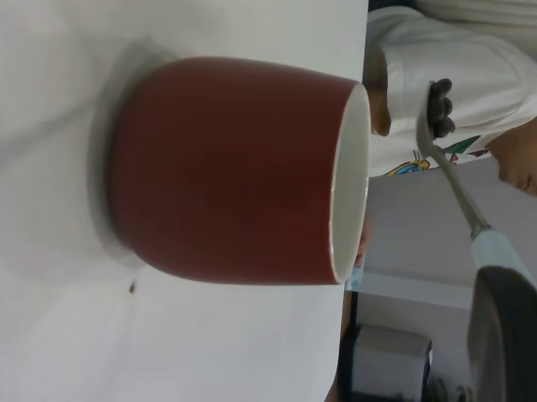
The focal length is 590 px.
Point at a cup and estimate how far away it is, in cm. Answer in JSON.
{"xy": [236, 183], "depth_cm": 20.9}
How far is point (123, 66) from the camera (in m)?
0.23
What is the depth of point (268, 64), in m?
0.24
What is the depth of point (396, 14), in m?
1.10
